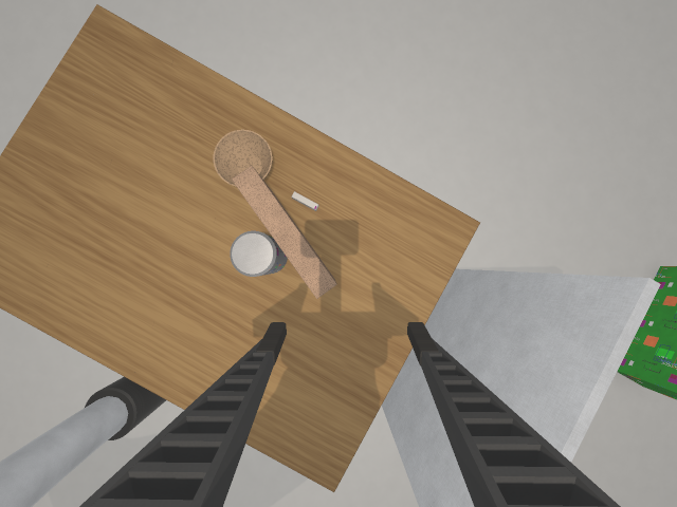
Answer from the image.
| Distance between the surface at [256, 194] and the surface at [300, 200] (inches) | 5.1 inches |
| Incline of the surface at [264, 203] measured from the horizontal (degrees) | 0° |
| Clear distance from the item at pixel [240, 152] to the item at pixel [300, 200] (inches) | 2.1 inches |
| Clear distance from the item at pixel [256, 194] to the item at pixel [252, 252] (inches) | 0.2 inches |
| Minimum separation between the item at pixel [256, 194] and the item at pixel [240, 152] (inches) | 0.3 inches |
